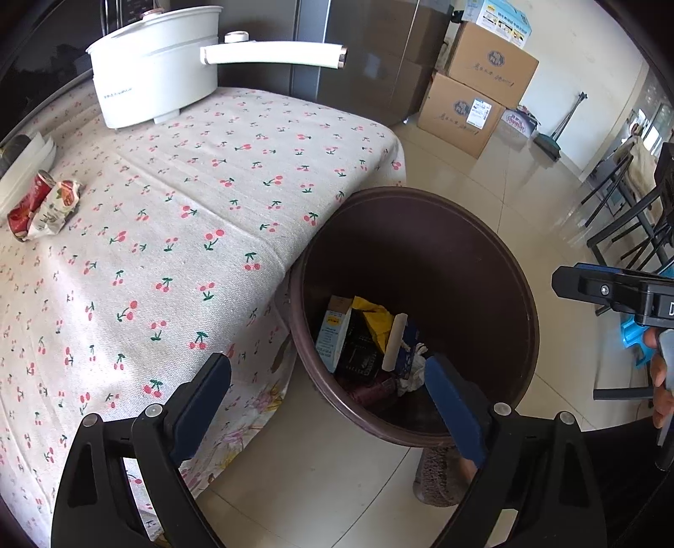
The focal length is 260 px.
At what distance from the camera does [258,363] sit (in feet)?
0.672

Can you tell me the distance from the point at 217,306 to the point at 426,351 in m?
0.371

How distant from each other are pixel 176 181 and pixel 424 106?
3.753 ft

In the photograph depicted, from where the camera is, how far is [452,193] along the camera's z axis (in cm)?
77.5

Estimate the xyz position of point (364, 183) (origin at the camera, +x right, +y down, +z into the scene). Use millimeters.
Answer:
(35, -102, 245)

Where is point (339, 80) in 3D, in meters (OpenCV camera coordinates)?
(0.021, -0.430, 0.421)

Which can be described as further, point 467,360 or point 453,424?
point 467,360

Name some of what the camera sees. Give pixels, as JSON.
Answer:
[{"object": "crushed red drink can", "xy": [30, 202]}, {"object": "grey cabinet", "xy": [371, 55]}, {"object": "long handle", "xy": [281, 54]}]

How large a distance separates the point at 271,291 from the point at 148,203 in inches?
5.59

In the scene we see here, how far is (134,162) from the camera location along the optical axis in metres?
0.209

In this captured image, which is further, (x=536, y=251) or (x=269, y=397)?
(x=536, y=251)

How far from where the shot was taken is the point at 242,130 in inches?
9.92

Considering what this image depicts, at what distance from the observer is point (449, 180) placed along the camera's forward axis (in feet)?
2.667

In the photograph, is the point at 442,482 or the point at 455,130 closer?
the point at 442,482

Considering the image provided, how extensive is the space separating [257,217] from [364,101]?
595 mm

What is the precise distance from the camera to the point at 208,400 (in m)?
0.084

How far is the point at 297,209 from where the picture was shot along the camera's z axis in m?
0.186

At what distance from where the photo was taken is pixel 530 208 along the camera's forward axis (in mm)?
887
